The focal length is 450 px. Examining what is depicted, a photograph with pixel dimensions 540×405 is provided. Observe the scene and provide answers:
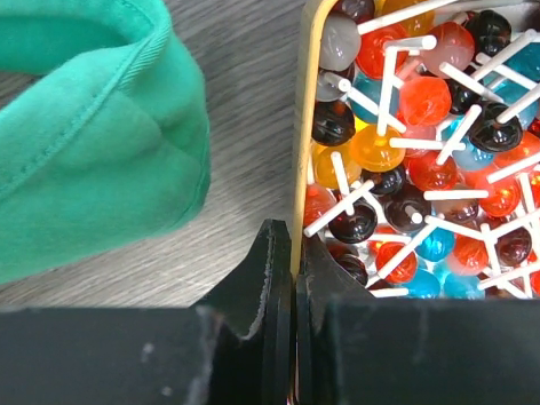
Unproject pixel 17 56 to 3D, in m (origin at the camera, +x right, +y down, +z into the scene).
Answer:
(-0.075, -0.043, 0.135)

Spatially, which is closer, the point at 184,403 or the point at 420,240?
the point at 184,403

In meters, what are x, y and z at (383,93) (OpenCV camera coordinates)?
(0.034, -0.033, 0.130)

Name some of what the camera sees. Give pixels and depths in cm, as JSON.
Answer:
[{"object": "green garment", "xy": [61, 118], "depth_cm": 10.8}]

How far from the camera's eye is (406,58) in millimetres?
130

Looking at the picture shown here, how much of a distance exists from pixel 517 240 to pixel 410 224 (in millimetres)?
42

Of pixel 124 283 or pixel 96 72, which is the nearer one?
pixel 96 72

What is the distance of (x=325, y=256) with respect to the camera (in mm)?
109

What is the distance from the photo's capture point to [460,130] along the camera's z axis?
13.4cm

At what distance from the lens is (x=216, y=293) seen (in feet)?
0.29

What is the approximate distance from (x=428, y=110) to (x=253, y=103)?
0.06 m

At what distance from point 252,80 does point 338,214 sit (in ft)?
0.18

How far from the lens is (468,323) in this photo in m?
0.03

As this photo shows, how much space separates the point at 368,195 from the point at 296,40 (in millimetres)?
58

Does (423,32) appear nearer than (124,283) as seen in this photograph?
Yes

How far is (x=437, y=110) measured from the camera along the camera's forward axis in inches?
5.16

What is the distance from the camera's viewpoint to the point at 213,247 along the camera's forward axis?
178mm

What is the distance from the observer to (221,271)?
18.2 cm
